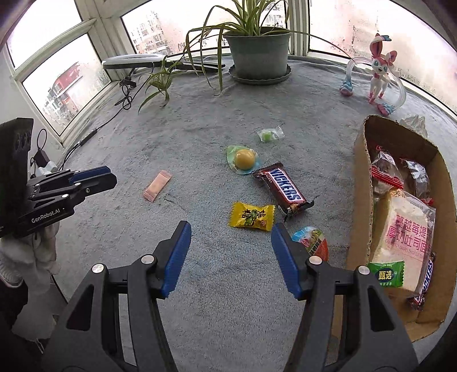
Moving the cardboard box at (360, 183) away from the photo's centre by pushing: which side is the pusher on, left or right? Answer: left
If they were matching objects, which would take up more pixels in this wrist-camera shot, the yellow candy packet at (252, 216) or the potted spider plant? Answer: the yellow candy packet
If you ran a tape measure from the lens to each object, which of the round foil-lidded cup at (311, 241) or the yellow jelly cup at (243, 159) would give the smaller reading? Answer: the round foil-lidded cup
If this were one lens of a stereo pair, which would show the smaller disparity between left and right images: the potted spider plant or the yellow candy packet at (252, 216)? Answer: the potted spider plant
